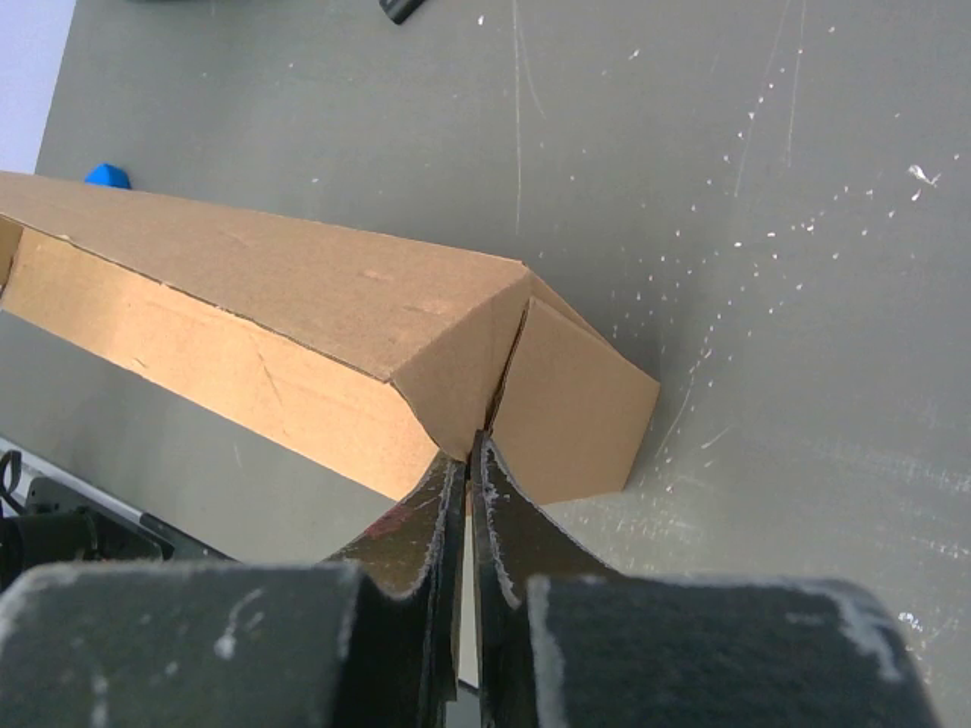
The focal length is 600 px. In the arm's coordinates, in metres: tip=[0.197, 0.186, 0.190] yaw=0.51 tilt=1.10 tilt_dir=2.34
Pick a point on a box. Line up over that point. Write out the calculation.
Box: pixel (366, 349)
Going straight down, the gripper lands at: (551, 454)
Gap right in the image ≈ -0.009 m
Gap up in the image ≈ 0.020 m
Image right, in the arm's axes = (cos(yaw), sin(yaw)) = (cos(0.51), sin(0.51)) = (0.873, 0.488)
Image up, in the arm's axes = (-sin(yaw), cos(yaw)) = (-0.488, 0.873)
Move = gap right * image right + gap up * image up = -0.009 * (0.873, 0.488) + 0.020 * (-0.488, 0.873) = (-0.018, 0.013) m
Target = tip + move = (0.197, 0.186) + (-0.018, 0.013) = (0.179, 0.199) m
Length of the move = sqrt((-0.018)^2 + 0.013^2) = 0.022 m
Lined up to begin with (within 0.02 m)? 0.022 >= 0.02, so no
